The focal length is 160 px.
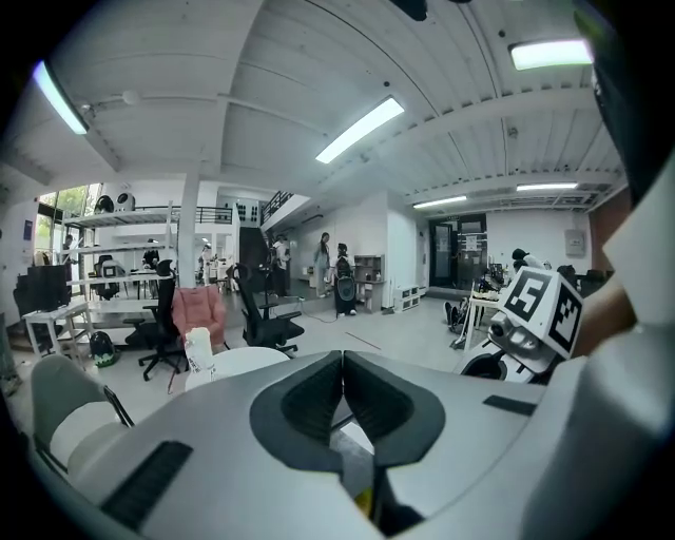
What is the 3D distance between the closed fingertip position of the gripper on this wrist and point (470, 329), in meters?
2.097

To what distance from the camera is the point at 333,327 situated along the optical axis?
2.738m

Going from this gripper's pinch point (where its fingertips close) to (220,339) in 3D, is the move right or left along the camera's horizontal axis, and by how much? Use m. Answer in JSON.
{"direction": "left", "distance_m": 1.428}

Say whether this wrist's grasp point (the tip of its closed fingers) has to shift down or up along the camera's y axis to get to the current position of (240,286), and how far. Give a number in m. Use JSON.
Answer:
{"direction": "down", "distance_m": 0.074}

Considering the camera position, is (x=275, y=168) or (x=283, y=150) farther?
(x=275, y=168)

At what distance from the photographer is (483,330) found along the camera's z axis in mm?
2055

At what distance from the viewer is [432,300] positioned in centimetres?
422.2

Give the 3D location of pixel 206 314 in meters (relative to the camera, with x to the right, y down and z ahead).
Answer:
(-1.726, 0.546, 1.657)

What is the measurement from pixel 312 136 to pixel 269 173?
1240 millimetres

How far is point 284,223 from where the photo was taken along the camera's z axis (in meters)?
4.901

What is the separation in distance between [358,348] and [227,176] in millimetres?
3419

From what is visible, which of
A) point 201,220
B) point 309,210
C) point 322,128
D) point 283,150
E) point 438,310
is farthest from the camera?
point 201,220

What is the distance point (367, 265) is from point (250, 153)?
10.462 feet

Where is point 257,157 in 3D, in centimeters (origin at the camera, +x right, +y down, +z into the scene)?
(-133.6, -185.1, 207.6)

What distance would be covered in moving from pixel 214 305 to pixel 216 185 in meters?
7.333

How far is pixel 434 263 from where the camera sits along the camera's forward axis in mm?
4818

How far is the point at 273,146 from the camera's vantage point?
1866 mm

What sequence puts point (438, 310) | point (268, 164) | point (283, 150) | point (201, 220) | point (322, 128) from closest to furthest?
1. point (322, 128)
2. point (283, 150)
3. point (268, 164)
4. point (438, 310)
5. point (201, 220)

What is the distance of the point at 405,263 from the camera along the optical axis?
385.3 centimetres

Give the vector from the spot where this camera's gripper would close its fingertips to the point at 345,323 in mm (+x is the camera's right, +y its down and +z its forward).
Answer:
(76, 900, 2793)

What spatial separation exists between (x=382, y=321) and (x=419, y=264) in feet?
8.364

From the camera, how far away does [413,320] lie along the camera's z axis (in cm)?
292.5

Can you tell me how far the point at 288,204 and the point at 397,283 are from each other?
3.534 metres

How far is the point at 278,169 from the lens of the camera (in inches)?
98.08

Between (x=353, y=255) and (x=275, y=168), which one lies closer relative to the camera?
(x=275, y=168)

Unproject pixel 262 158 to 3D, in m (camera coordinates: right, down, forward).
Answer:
(-1.280, -1.851, 2.118)

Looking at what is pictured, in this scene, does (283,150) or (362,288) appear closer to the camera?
(283,150)
